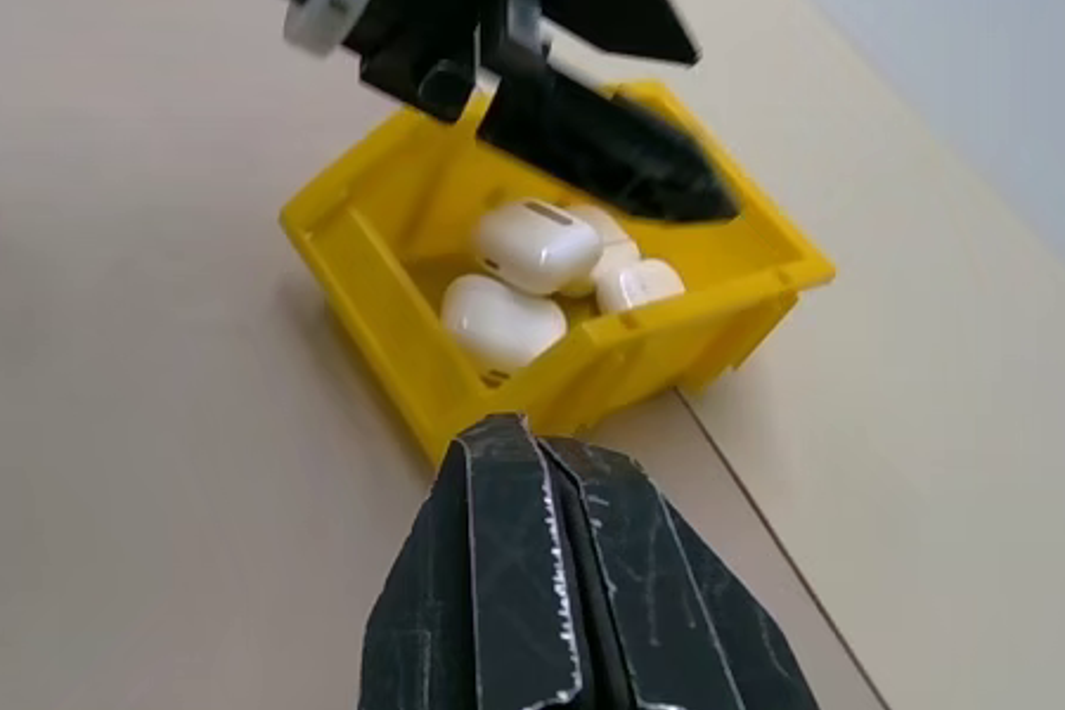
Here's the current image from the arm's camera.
Query: How broad is the white case?
Result: 0.048 metres.
